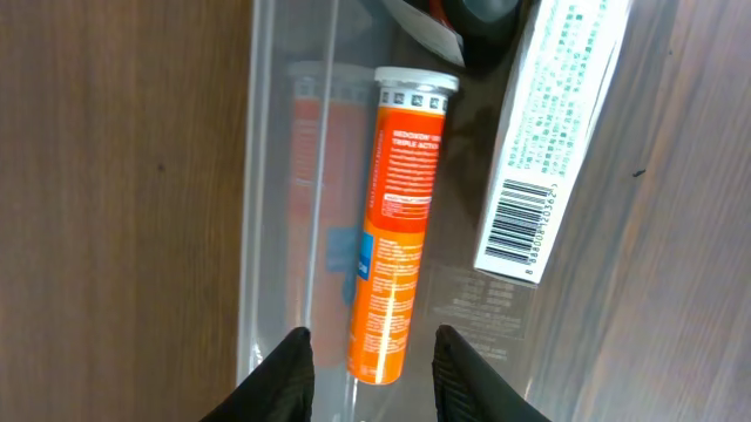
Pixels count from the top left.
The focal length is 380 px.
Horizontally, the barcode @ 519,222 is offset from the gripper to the right.
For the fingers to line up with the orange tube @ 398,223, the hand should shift 0.009 m to the right.
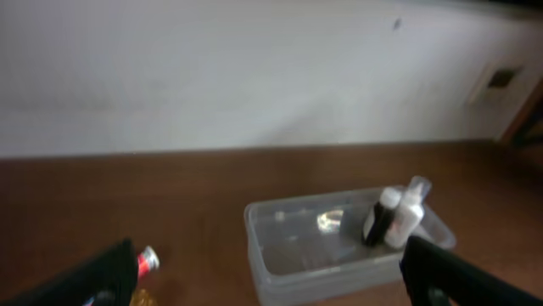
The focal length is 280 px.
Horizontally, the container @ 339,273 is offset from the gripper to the right.
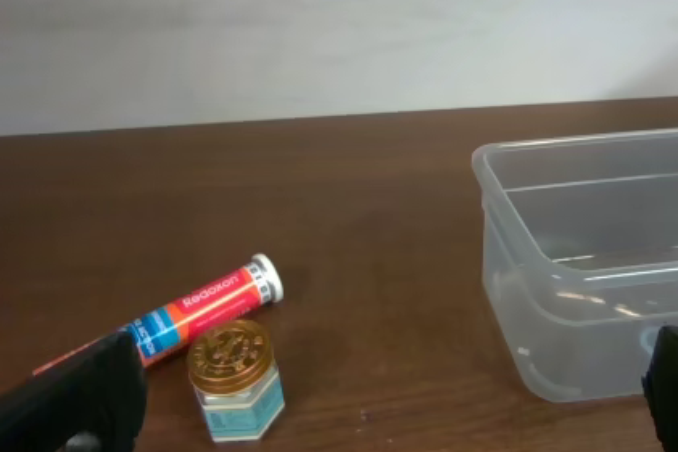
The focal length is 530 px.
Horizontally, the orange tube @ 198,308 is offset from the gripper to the left.
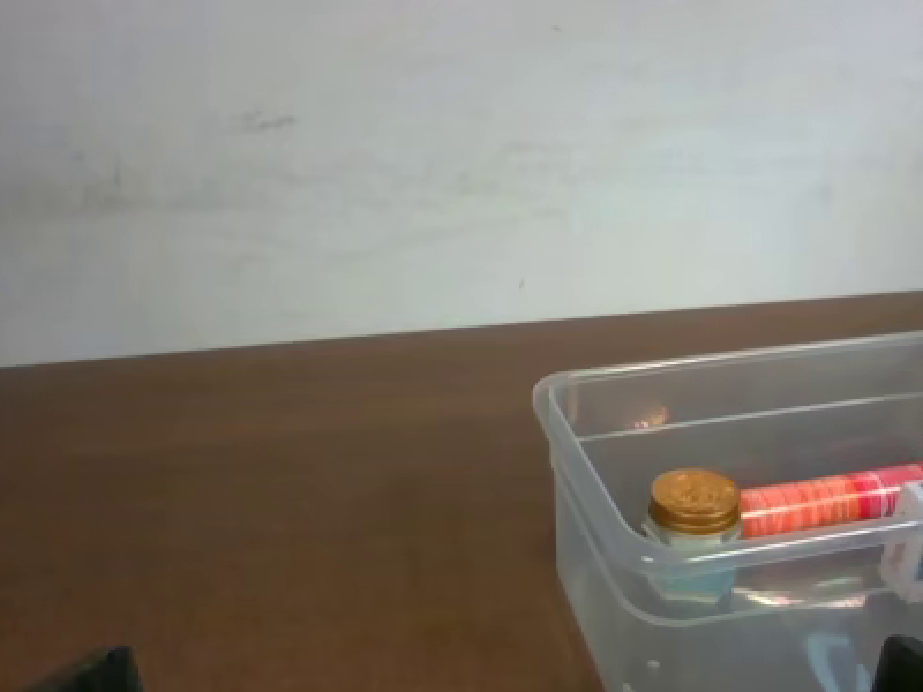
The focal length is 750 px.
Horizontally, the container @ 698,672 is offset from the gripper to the right.
